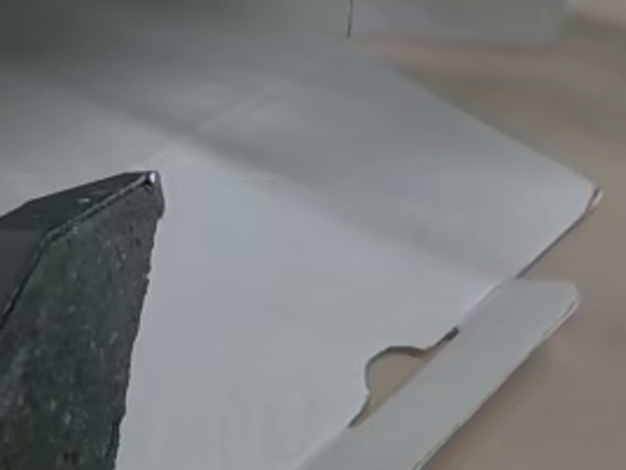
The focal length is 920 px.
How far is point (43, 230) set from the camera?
0.08 m

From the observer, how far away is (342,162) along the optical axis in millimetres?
222

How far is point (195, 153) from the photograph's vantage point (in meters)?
0.22

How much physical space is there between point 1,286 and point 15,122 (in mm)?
168

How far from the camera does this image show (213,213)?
0.21 m

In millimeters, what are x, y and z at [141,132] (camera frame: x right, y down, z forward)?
(-41, -26, 229)

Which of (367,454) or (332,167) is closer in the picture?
(367,454)

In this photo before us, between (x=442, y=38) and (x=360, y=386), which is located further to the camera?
(x=442, y=38)

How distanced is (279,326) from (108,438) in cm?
10.1

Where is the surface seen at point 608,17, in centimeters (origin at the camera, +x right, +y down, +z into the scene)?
(9.1, -6.7, 27.2)

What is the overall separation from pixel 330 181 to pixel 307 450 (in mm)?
71

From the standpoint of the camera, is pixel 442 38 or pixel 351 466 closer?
pixel 351 466

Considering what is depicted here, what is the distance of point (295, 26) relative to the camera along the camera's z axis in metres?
0.26

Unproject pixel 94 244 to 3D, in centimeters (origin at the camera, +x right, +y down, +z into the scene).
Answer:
(-1.9, 0.1, 8.5)

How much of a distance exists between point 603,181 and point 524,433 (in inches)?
3.01

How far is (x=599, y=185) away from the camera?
0.22 metres

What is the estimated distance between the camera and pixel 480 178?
219 millimetres

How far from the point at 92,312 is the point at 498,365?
11.3 cm

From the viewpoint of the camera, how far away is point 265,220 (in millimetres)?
209

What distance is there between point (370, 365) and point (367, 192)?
49 mm

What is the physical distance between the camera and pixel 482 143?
22.8 cm
